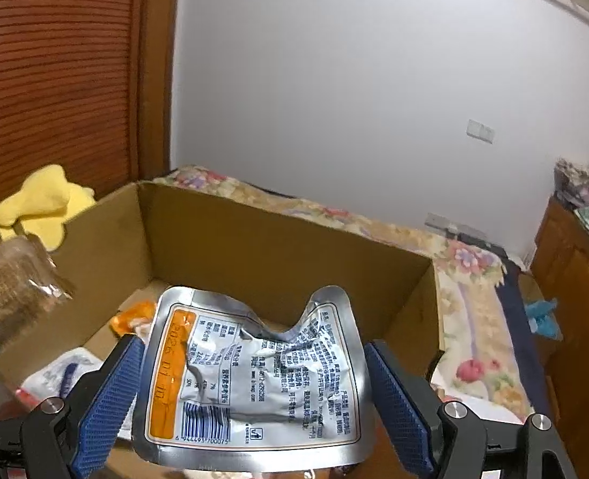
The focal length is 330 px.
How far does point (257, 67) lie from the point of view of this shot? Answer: 178.9 cm
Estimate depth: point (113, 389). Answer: 7.7 cm
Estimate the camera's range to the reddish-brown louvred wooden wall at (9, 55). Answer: 49.3 cm
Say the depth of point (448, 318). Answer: 82.8 cm
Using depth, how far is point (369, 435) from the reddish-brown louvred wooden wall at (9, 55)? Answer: 98.0 cm
